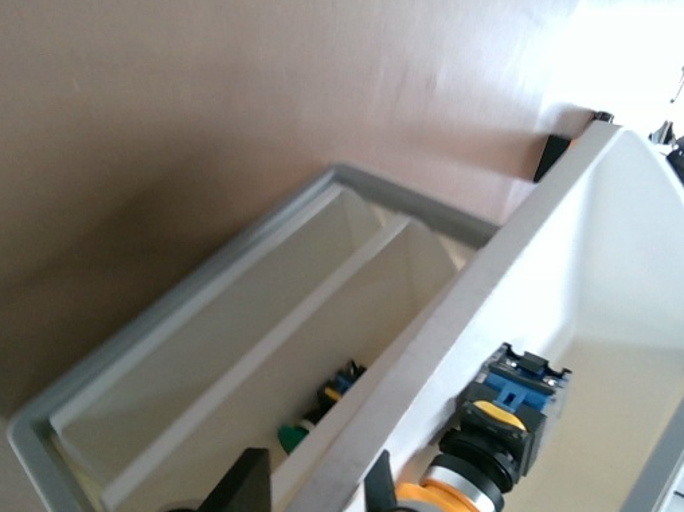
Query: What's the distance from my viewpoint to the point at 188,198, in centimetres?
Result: It's about 32.3 cm away.
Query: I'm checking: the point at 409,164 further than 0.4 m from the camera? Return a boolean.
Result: true
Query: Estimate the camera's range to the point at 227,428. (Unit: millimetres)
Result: Roughly 283 mm.
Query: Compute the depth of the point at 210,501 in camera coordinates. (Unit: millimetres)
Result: The depth is 125 mm.
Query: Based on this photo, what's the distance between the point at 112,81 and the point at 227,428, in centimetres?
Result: They're about 18.9 cm apart.
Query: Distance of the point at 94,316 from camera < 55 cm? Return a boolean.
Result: true
